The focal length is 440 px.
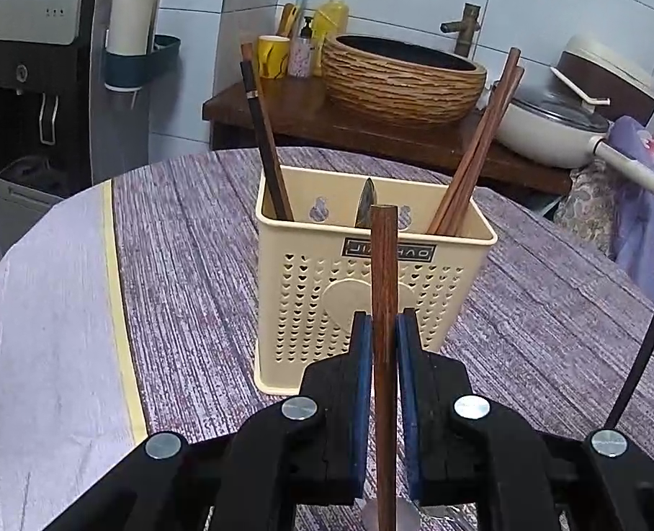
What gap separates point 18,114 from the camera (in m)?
0.71

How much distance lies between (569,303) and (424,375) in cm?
45.4

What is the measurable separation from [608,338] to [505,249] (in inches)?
7.27

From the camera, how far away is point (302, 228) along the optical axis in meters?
0.23

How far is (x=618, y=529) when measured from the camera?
1.85 inches

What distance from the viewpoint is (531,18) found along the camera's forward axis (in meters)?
1.01

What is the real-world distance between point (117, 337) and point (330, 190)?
0.21 meters

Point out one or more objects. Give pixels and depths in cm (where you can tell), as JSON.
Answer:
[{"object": "cream perforated utensil holder", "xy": [317, 300], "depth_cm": 26.8}, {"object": "purple striped cloth", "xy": [562, 338], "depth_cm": 41.3}, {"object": "water dispenser", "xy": [45, 86]}, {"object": "dark chopstick", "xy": [263, 137], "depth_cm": 25.7}, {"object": "woven basin", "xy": [403, 78], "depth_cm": 78.8}]

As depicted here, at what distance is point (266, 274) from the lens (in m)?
0.26

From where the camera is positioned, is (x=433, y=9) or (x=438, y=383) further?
(x=433, y=9)

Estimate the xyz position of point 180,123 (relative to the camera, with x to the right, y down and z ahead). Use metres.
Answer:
(-0.348, -0.317, 0.951)

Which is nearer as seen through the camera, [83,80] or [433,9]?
[83,80]

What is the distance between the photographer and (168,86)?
2.957ft

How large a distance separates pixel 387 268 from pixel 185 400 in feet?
0.81

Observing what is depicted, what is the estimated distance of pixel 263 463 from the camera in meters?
0.07

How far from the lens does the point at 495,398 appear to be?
345mm

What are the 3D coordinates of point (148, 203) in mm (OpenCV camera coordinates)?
(-218, -69, 503)

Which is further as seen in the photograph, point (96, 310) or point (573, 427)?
point (96, 310)
